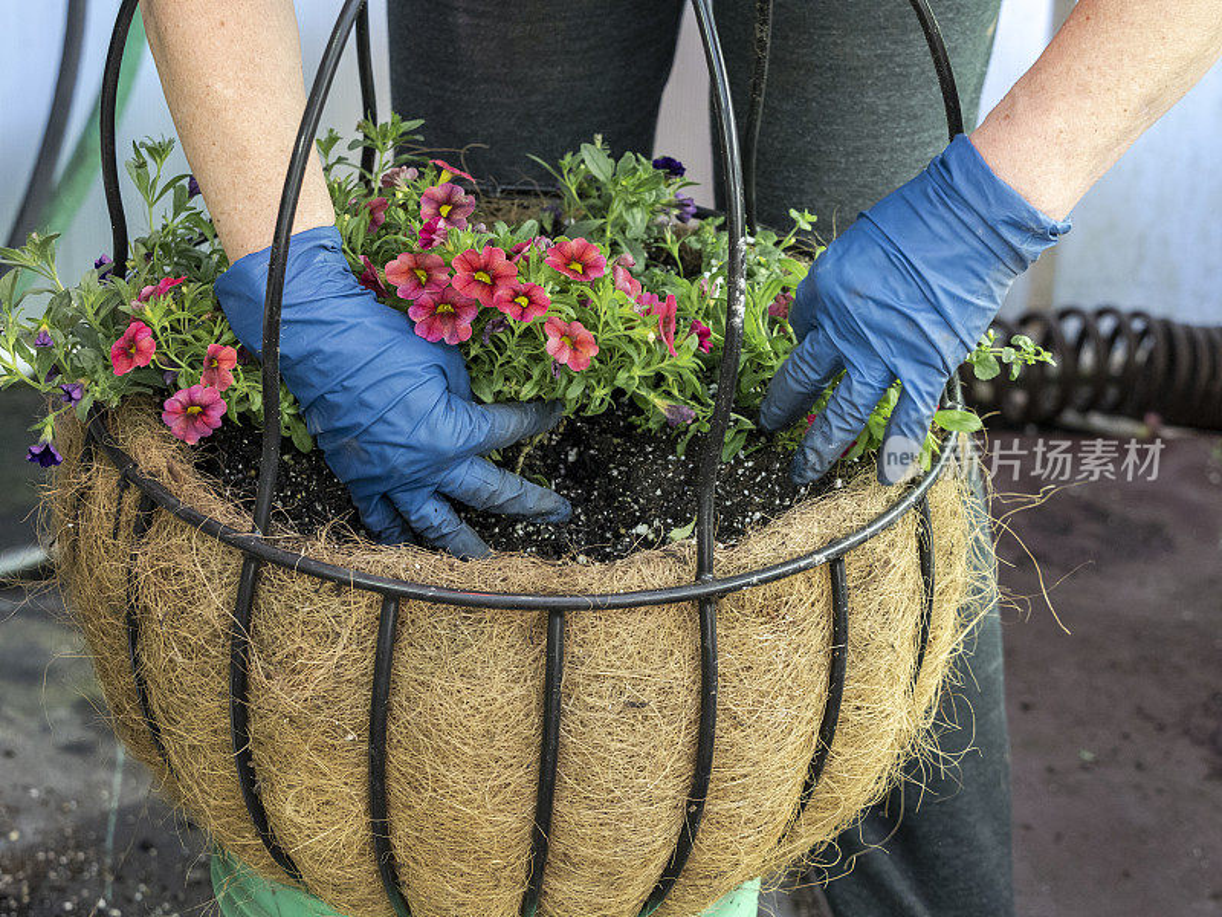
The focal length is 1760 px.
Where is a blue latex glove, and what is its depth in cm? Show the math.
Pixel: (387, 401)
Edges: (249, 257), (543, 520)
Size in the image = sqrt((543 - 249)**2 + (520 - 257)**2) = 394 px
Real size ~ 19.0 cm
Distance from the camera = focal length * real size / size in the image = 1760 * 19.0 / 394 = 84.9 cm
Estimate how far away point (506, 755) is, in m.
0.770
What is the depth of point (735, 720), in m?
0.783
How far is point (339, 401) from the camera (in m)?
0.846
